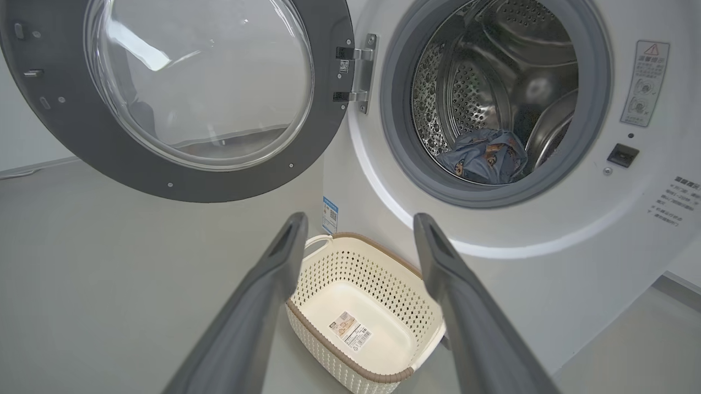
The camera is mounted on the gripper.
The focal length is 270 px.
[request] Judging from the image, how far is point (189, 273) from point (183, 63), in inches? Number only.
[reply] 19.9
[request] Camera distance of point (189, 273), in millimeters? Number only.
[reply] 652
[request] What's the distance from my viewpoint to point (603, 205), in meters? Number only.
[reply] 0.313
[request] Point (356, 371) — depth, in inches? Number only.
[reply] 14.9
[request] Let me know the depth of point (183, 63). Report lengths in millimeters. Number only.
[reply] 352
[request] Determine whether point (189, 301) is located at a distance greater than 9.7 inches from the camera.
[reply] yes
